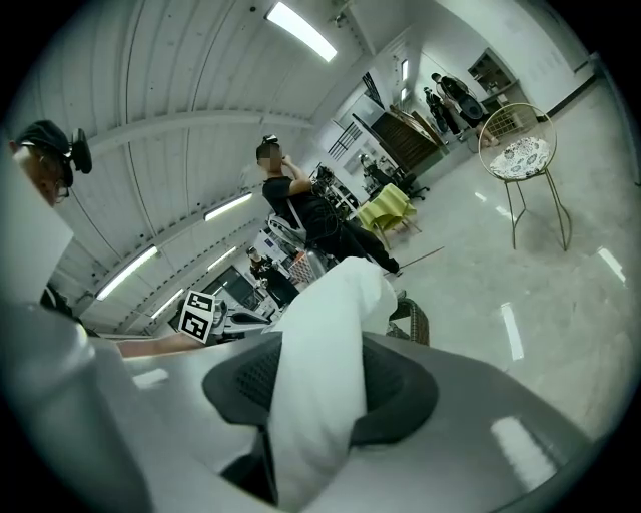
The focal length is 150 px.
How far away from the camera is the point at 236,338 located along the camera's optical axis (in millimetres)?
280

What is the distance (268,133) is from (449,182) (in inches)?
132.90

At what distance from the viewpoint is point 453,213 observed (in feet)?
4.61

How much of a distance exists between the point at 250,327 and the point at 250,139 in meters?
3.06

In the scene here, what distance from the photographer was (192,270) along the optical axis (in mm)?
3610

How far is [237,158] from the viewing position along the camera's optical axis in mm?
2300

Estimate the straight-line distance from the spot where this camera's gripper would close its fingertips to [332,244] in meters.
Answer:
0.98

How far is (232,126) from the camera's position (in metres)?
1.63

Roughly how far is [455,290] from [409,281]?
483 millimetres

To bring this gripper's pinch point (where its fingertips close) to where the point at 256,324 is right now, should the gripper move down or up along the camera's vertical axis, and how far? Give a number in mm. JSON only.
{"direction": "down", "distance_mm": 100}

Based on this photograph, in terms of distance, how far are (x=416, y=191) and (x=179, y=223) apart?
4.58m

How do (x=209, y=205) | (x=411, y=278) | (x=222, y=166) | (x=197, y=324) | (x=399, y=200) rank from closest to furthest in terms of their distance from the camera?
(x=197, y=324) → (x=411, y=278) → (x=399, y=200) → (x=222, y=166) → (x=209, y=205)

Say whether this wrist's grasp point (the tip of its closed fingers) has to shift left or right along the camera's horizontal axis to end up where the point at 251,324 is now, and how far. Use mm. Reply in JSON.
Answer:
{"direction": "left", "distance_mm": 144}

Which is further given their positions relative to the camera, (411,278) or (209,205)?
(209,205)

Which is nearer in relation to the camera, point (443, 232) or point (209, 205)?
point (443, 232)

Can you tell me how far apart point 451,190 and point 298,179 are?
7.666ft

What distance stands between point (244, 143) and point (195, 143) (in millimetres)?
933

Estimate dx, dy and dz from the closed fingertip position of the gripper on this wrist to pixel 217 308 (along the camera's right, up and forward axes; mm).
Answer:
(-218, -61, 183)

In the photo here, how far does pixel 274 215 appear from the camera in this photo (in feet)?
3.72

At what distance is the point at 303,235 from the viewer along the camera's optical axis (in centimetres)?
113.2

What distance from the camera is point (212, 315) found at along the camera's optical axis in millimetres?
252

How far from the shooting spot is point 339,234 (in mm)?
1047

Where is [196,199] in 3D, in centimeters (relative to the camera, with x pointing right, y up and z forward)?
(-223.4, 103.6, 222.1)

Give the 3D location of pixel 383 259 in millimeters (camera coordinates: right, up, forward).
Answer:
(612, -23, 1387)

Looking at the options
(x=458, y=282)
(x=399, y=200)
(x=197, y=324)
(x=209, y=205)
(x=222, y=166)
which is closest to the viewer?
(x=197, y=324)

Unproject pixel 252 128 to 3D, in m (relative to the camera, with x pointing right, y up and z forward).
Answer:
(-1.102, 2.125, 1.948)

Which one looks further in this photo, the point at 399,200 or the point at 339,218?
the point at 399,200
